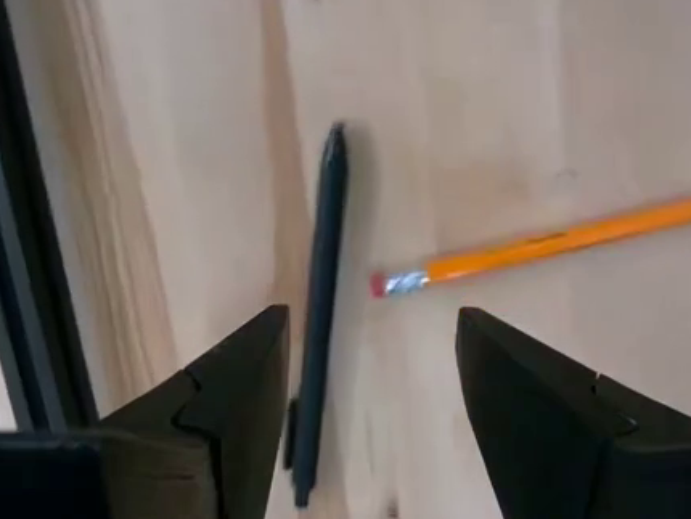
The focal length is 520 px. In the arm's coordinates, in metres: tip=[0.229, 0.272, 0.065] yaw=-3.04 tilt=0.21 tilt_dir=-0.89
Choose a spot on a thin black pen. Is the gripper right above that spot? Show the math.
Thin black pen: pixel (318, 296)
Where the gripper would land: (389, 258)
Offset right in the picture ~ -0.025 m
Offset up in the picture ~ -0.014 m
Picture right, in the arm's axes = (cos(yaw), sin(yaw)) = (cos(-3.04), sin(-3.04)) = (-0.995, -0.101)
Picture up, in the arm's axes = (-sin(yaw), cos(yaw)) = (0.101, -0.995)
Move = offset right * picture right + offset up * picture up = -0.025 * (-0.995, -0.101) + (-0.014) * (0.101, -0.995) = (0.023, 0.016) m
Target = tip + move = (0.229, 0.272) + (0.023, 0.016) = (0.252, 0.288) m
Distance to move = sqrt(0.023**2 + 0.016**2) = 0.028 m
Lined up (within 0.02 m)? 0.028 >= 0.02, so no
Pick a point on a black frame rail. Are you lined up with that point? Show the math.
Black frame rail: pixel (0, 190)
Where the gripper would land: (389, 258)
Offset right in the picture ~ -0.135 m
Offset up in the picture ~ 0.025 m
Picture right, in the arm's axes = (cos(yaw), sin(yaw)) = (cos(-3.04), sin(-3.04)) = (-0.995, -0.101)
Picture up, in the arm's axes = (-sin(yaw), cos(yaw)) = (0.101, -0.995)
Move = offset right * picture right + offset up * picture up = -0.135 * (-0.995, -0.101) + 0.025 * (0.101, -0.995) = (0.137, -0.011) m
Target = tip + move = (0.229, 0.272) + (0.137, -0.011) = (0.366, 0.261) m
Distance to move = sqrt(0.137**2 + (-0.011)**2) = 0.137 m
Lined up (within 0.02 m)? 0.137 >= 0.02, so no
